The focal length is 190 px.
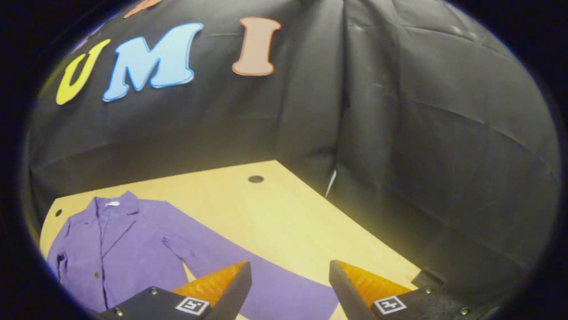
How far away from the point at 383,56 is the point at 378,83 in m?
0.14

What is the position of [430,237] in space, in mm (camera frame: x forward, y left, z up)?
(378, -460, -257)

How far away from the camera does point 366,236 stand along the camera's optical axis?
33.7cm

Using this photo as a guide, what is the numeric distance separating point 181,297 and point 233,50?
28.27 inches

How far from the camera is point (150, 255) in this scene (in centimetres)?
22.0

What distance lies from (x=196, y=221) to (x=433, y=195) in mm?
647

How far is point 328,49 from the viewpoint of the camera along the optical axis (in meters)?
0.62

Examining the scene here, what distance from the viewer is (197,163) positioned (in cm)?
62.7

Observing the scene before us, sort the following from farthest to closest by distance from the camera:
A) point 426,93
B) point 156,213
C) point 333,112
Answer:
point 333,112 → point 426,93 → point 156,213

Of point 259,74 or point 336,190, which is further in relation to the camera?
point 336,190

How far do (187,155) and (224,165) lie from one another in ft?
0.50

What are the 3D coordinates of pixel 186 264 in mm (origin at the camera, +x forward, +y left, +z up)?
(234, 177, -201)

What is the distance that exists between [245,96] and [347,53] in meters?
0.47

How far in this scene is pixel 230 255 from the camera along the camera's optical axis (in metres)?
0.28

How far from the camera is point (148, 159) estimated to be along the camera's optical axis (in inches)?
20.80

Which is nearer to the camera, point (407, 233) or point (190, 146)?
point (407, 233)

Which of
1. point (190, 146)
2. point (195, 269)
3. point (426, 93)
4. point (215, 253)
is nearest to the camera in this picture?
point (195, 269)

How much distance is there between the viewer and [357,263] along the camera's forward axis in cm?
26.5

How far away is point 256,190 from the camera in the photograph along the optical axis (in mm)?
515

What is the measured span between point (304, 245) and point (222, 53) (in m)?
0.70

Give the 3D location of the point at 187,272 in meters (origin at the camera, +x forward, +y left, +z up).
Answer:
(0.220, 0.172, -0.209)

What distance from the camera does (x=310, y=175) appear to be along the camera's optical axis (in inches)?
31.06
